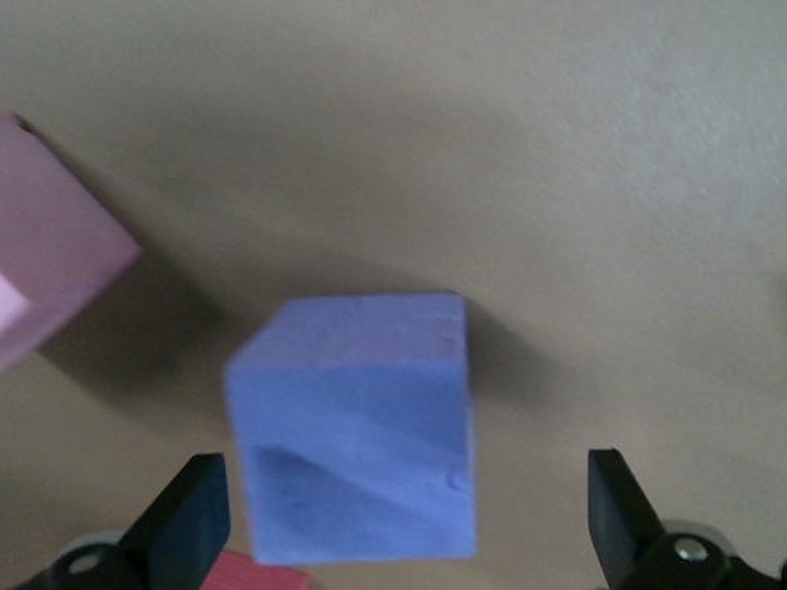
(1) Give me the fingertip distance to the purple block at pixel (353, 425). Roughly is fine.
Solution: 3cm.
